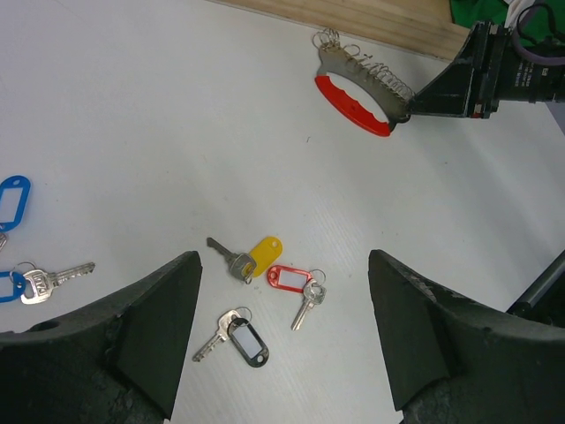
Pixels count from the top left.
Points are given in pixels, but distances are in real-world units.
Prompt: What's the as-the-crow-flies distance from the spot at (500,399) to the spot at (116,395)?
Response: Straight line: 7.7 cm.

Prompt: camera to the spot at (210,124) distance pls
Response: Roughly 35.1 cm.

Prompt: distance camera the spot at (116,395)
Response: I'd say 7.6 cm.

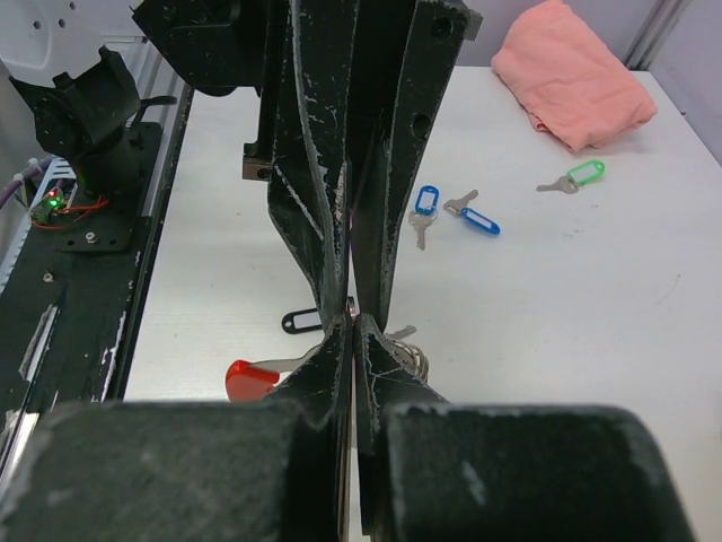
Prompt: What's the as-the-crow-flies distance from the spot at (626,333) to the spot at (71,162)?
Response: Straight line: 56.3 cm.

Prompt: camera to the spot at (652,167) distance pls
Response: Roughly 56.8 cm.

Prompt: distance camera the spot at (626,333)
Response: I'd say 42.6 cm.

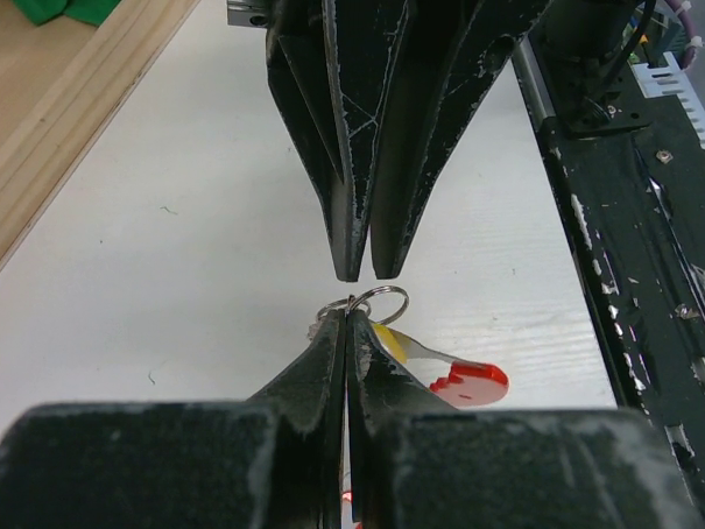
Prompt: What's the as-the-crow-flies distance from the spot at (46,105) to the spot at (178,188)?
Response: Straight line: 11.9 cm.

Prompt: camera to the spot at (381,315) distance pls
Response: Roughly 32.1 cm.

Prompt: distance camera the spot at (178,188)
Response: I'd say 37.8 cm.

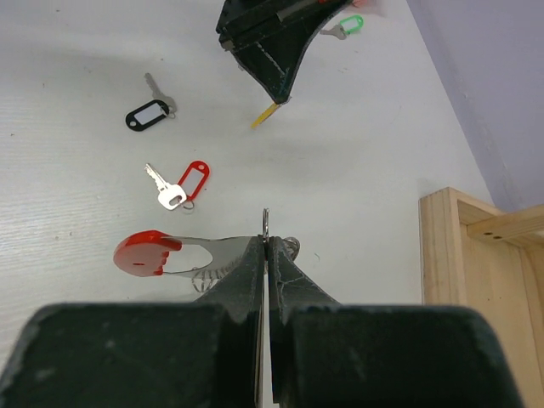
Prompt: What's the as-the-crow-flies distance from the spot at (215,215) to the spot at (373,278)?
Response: Straight line: 20.6 cm.

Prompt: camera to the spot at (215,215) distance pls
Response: Roughly 33.8 cm.

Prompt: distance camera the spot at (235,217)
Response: I'd say 34.7 cm.

